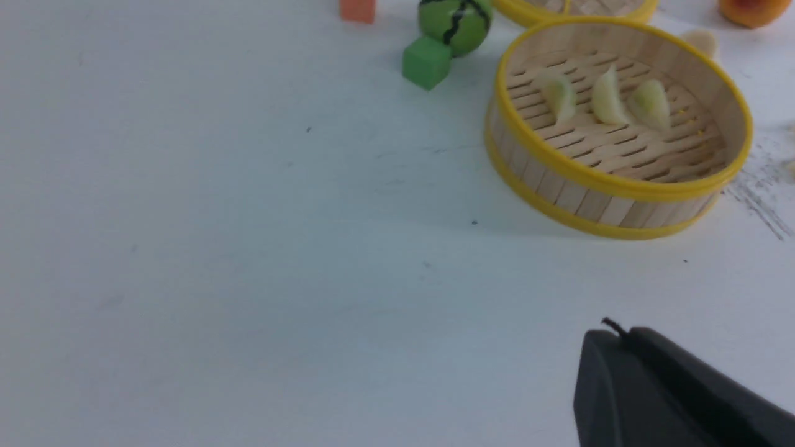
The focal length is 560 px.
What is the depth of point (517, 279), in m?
0.44
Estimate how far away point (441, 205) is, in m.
0.48
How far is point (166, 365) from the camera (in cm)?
37.3
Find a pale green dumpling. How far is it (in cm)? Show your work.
Location: (649, 107)
Endpoints: (642, 83), (655, 129)
Size in pixels = √((655 - 642)² + (129 - 83)²) = 48 px
Physical size ≈ 4.6 cm
Depth = focal length × physical size / size in pixels = 560 × 4.6 / 48 = 53.7 cm
